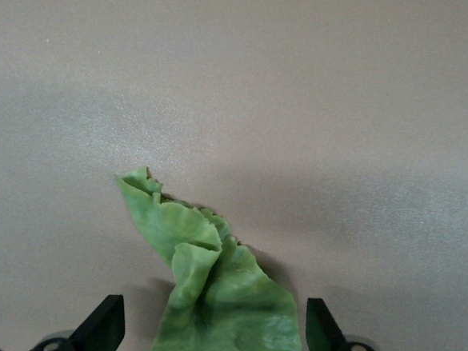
Work out how far the gripper fingertips are from the leaf at pixel (217, 312). In cm, please. Answer in a sentence.
The leaf at pixel (217, 312) sits 0.1 centimeters from the gripper's fingertips.
